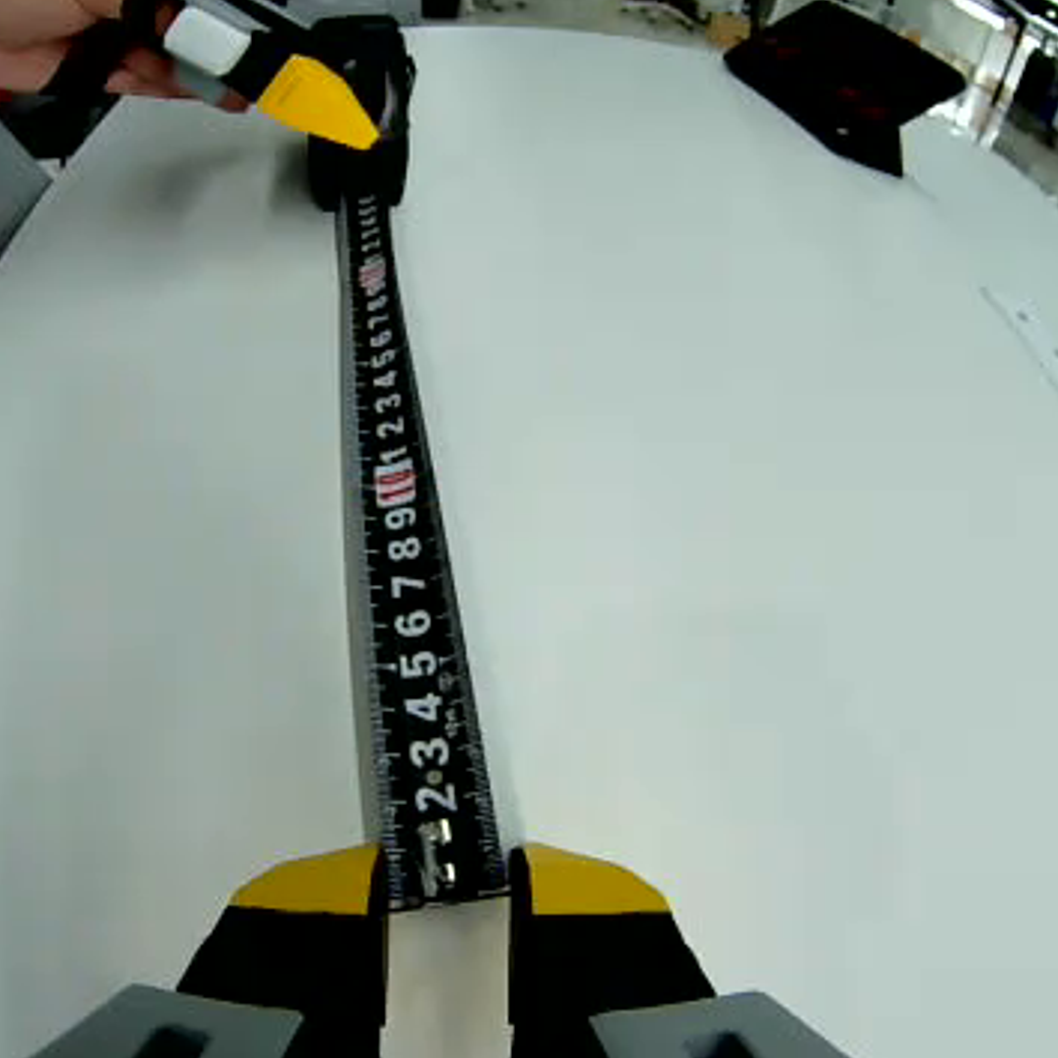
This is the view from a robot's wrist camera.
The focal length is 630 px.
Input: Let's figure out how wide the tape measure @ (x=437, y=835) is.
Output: 2.3 centimeters.
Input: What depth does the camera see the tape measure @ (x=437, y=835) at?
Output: 11.8 centimeters.
